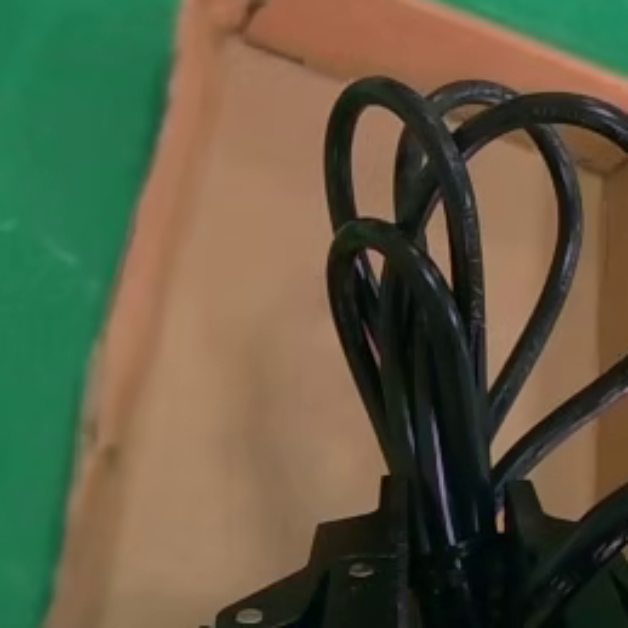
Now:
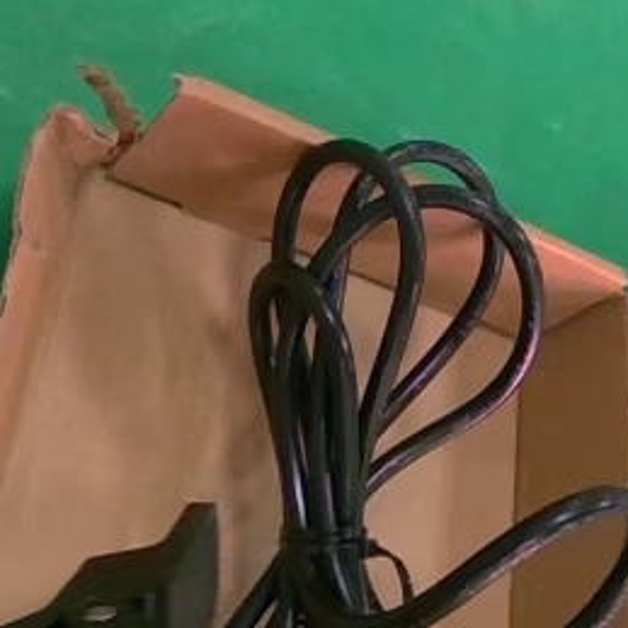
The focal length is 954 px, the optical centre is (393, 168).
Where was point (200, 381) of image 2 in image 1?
[323, 192]
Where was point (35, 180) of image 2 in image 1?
[185, 24]
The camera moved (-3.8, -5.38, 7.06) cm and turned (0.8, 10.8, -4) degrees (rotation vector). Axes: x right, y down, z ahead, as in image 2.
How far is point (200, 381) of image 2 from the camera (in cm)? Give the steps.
Match in image 1: (323, 192)
Lens distortion: small
Corrected for the turn = (323, 192) rotated by (-0.8, -10.8, 4) degrees = (135, 195)
Disparity in y = 195 - 381 = -186 px
Pixels from centre = 195 - 168 = 27 px
Depth = (focal length * move down - pixels from centre * move ahead) / disparity = (954 * (-5.38) - 27 * 7.06) / (-186) = (-5132.52 - 190.62) / (-186) = -5323.14 / (-186) = 28.6 cm
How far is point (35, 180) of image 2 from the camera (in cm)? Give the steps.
Match in image 1: (185, 24)
Lens distortion: small
Corrected for the turn = (185, 24) rotated by (-0.8, -10.8, 4) degrees = (-2, 8)
Disparity in y = 8 - 180 = -172 px
Pixels from centre = 8 - 168 = -160 px
Depth = (focal length * move down - pixels from centre * move ahead) / disparity = (954 * (-5.38) - (-160) * 7.06) / (-172) = (-5132.52 - (-1129.6)) / (-172) = -4002.92 / (-172) = 23.3 cm
